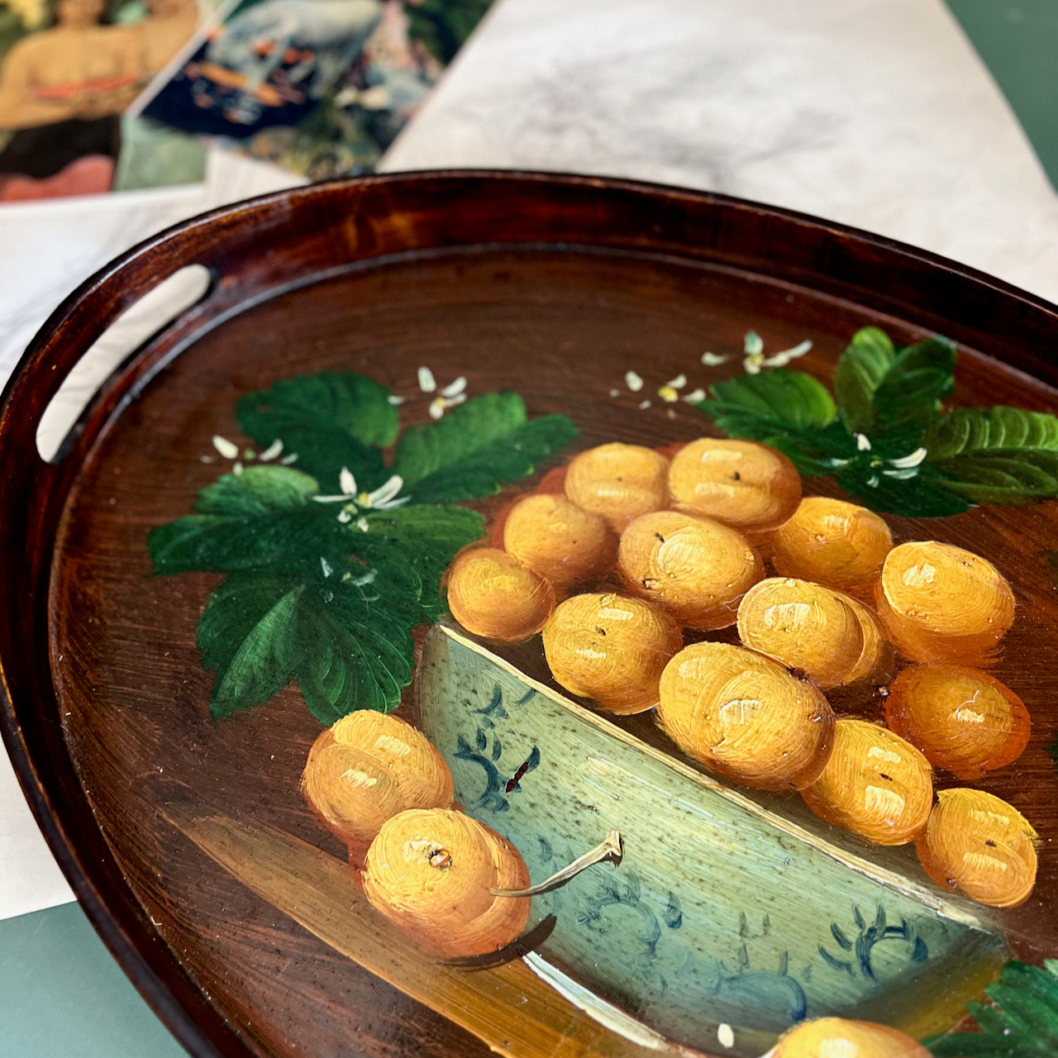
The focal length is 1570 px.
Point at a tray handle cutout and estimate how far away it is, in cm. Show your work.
Position in the image: (116, 354)
Edges: (38, 450), (199, 264)
Span in pixels = sqrt((199 - 38)^2 + (450 - 264)^2) = 246 px
True span: about 8.5 cm
Depth = focal length * true span / span in pixels = 1570 * 8.5 / 246 = 54.2 cm
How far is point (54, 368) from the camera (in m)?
0.465
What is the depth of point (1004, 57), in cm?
66.4
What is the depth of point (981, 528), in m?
0.450
